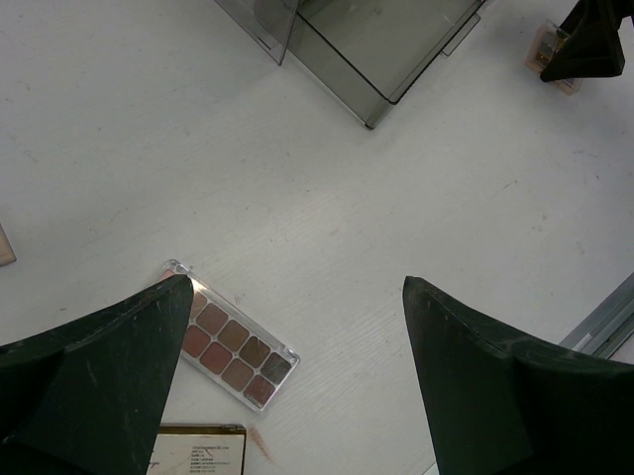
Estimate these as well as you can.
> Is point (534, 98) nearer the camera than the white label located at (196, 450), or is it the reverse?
I'd say the white label located at (196, 450).
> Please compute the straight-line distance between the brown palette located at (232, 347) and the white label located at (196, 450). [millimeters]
Estimated: 74 millimeters.
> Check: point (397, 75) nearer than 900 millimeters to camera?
Yes
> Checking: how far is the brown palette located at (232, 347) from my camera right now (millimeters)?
Looks like 299 millimeters.
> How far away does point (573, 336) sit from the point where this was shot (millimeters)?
384 millimeters or so.
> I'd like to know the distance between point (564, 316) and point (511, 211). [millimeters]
About 117 millimeters, straight-line.
